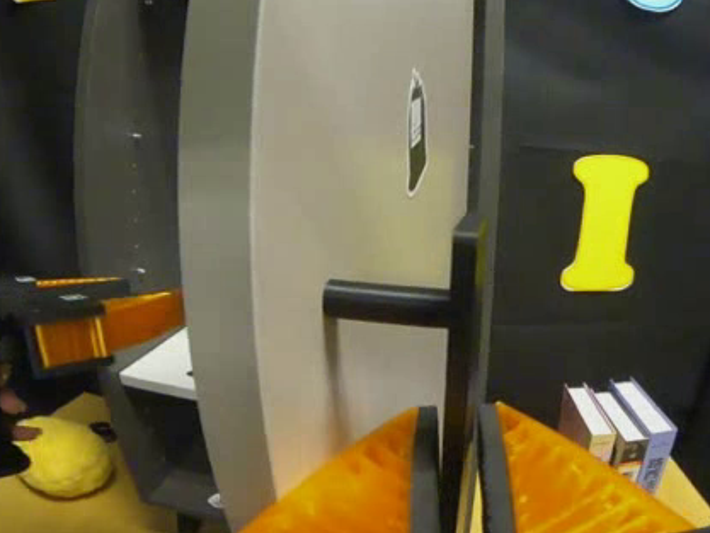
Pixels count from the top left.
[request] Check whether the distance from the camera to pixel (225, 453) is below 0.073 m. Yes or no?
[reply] no
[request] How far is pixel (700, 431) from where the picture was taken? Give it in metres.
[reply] 0.973 m.
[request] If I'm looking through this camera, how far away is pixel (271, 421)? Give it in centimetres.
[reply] Looks like 10.9 cm.
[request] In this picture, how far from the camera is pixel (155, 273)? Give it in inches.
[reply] Depth: 24.2 in.
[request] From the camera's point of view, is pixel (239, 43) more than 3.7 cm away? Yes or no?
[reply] yes
